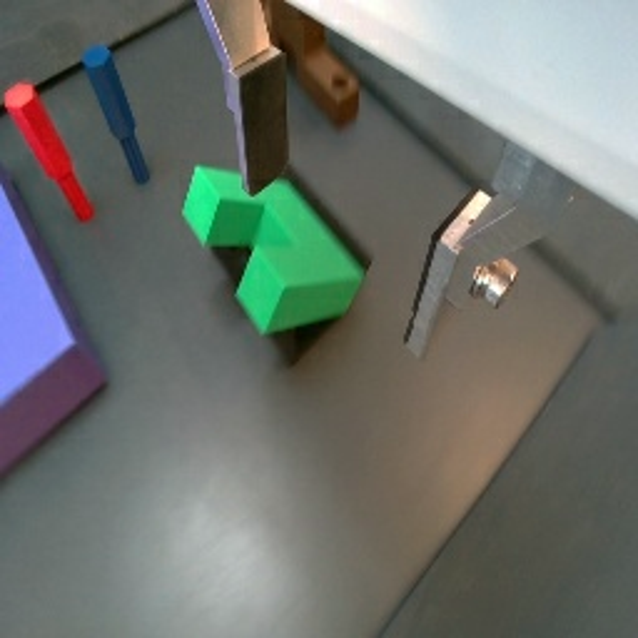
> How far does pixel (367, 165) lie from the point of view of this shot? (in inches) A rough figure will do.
Its depth is about 16 in.
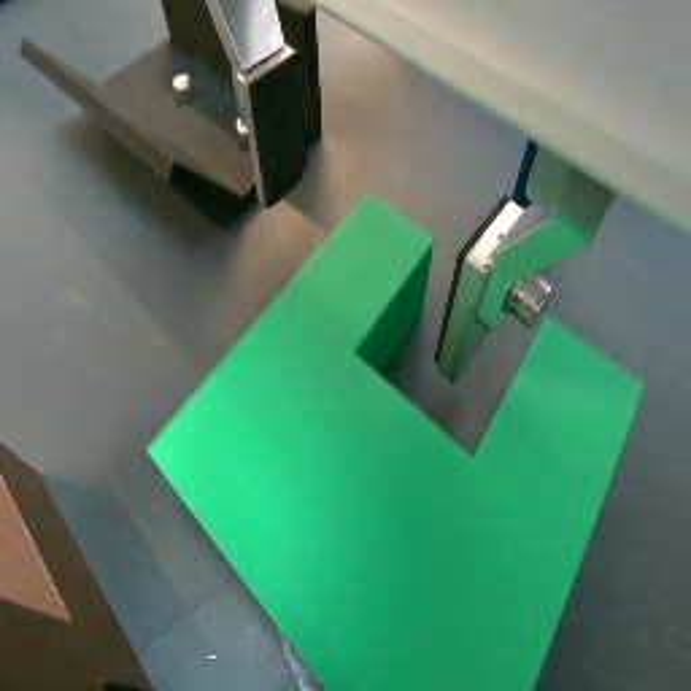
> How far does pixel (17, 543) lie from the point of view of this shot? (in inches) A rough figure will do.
Its depth is about 4 in.
